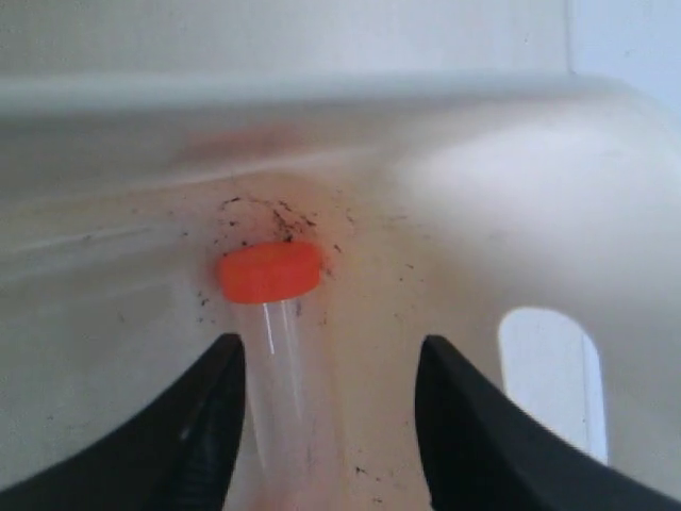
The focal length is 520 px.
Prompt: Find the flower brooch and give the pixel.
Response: I can't tell, because I don't see any flower brooch.

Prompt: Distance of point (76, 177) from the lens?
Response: 6.1 inches

